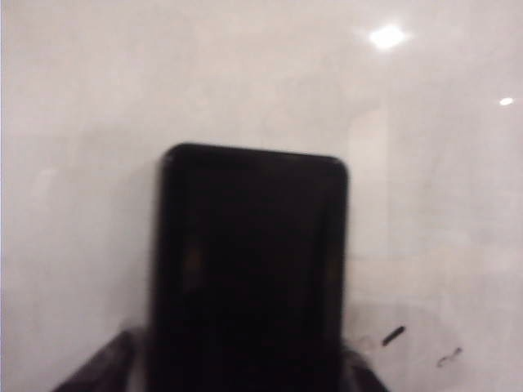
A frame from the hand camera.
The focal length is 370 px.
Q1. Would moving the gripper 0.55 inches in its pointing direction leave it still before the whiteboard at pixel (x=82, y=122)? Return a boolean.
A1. true

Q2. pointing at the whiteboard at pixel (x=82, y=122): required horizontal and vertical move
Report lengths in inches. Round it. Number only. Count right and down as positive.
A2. -2, -2

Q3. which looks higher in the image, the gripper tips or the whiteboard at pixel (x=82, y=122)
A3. the whiteboard at pixel (x=82, y=122)

